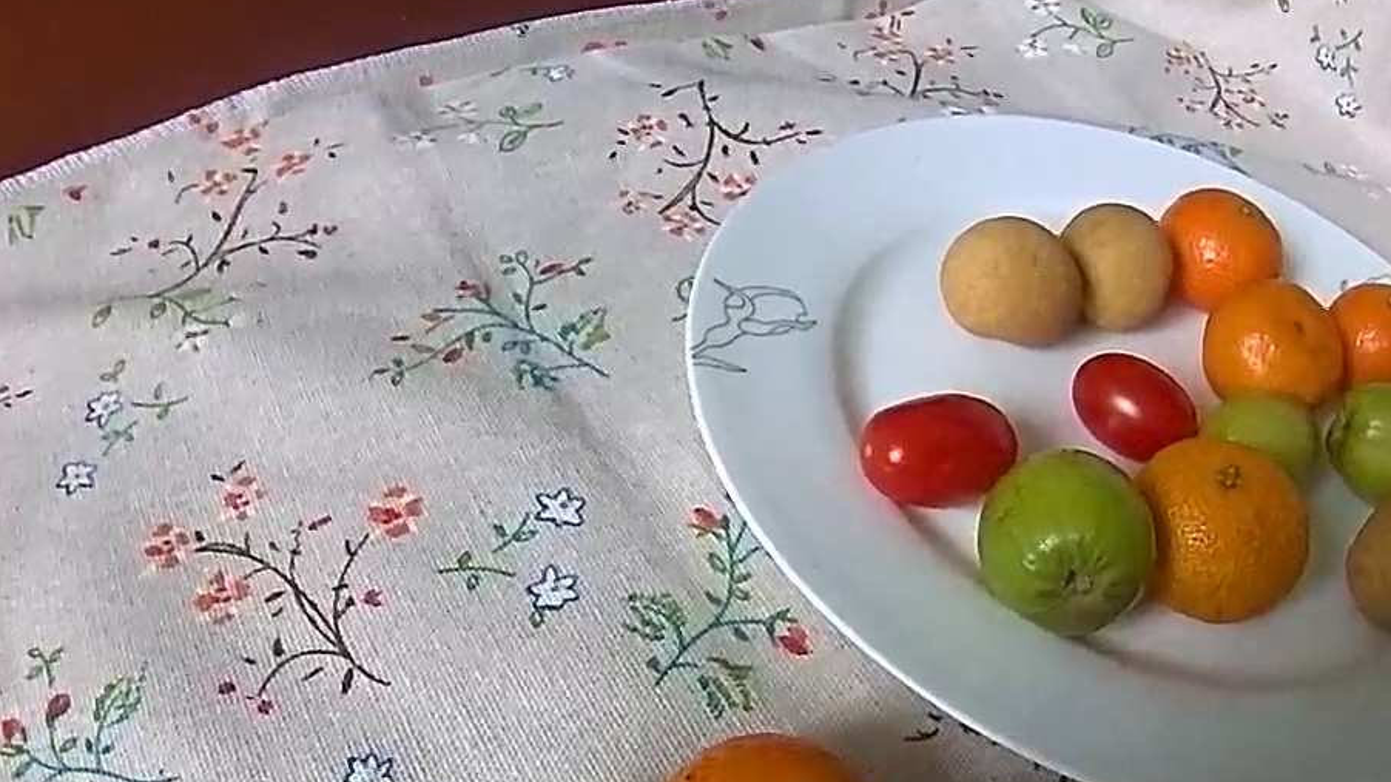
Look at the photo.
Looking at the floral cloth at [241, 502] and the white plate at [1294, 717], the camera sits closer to the white plate.
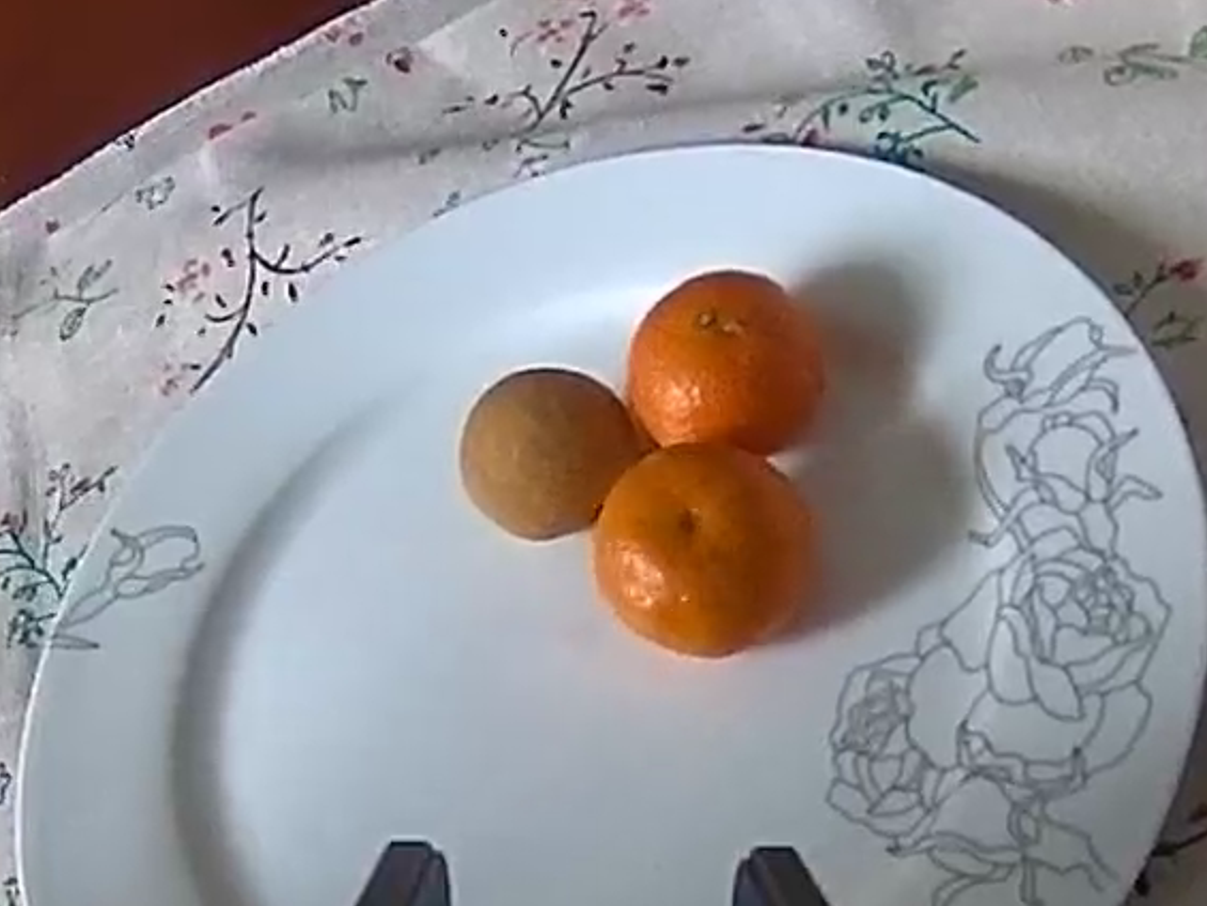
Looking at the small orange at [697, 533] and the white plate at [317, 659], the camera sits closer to the small orange.
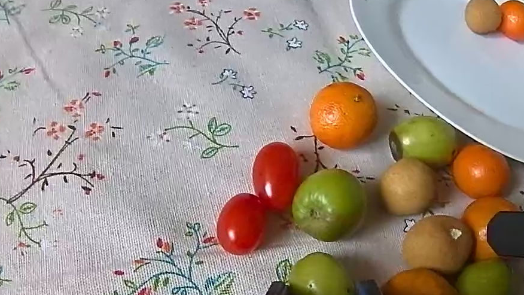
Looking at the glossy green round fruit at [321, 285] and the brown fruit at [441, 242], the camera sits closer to the glossy green round fruit.
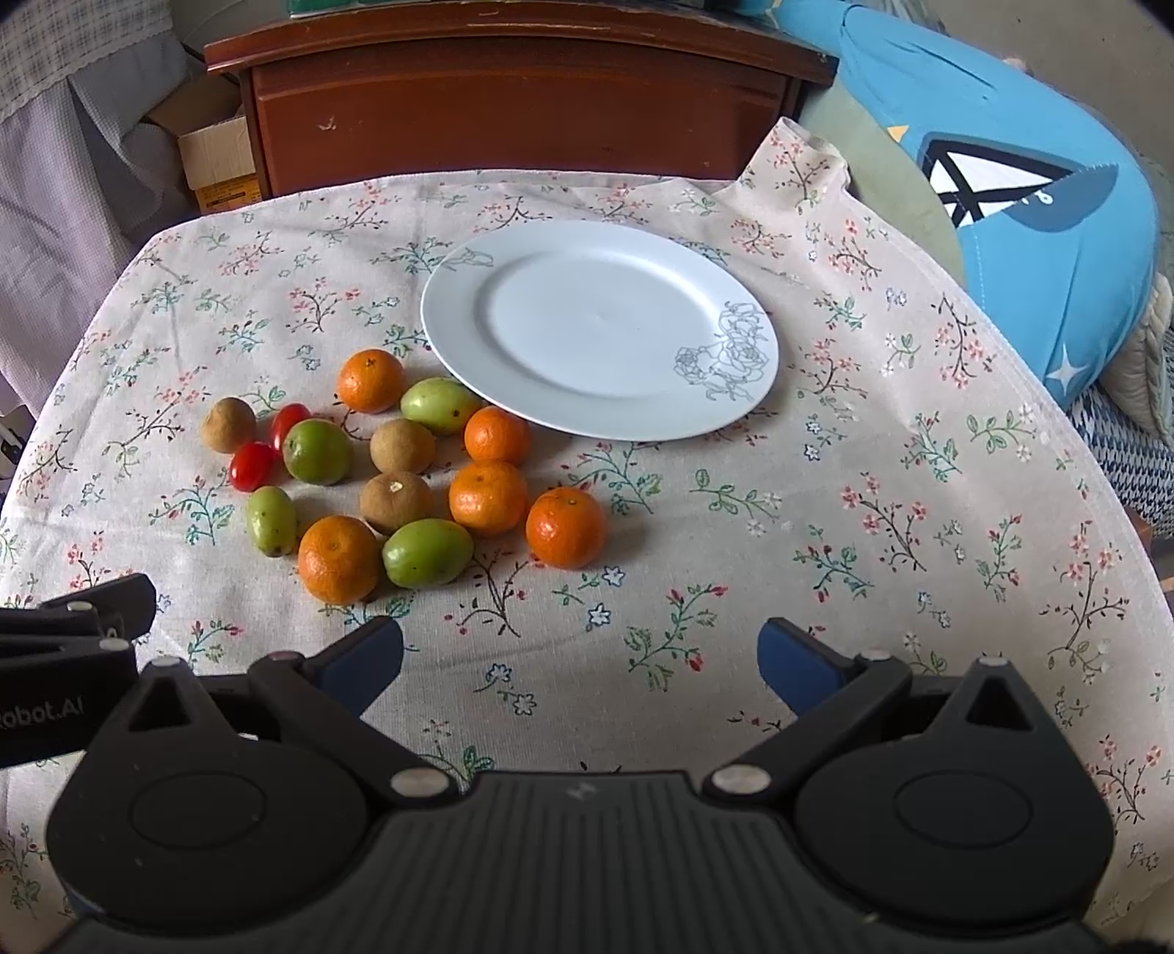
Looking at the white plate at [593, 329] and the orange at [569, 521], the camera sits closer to the orange.
